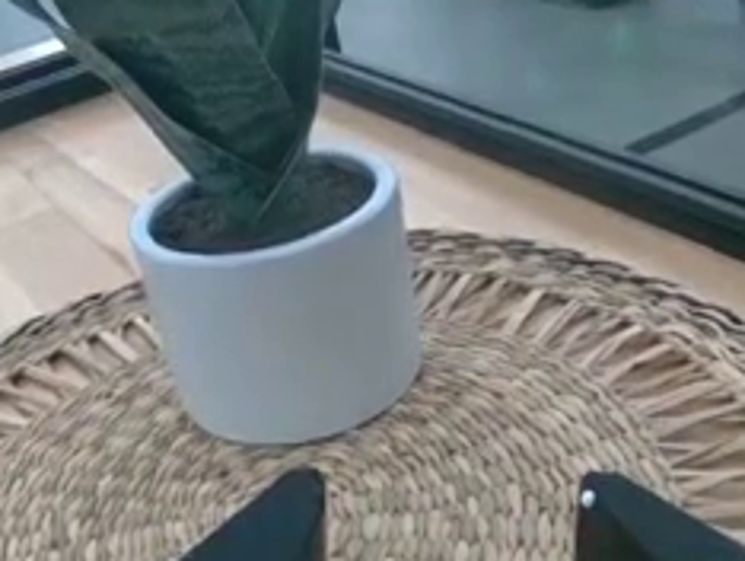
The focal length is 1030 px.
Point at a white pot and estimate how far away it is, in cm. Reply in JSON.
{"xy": [288, 320], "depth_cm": 34.0}
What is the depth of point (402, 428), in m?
0.36
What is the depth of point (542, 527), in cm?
31.2
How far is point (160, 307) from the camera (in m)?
0.36
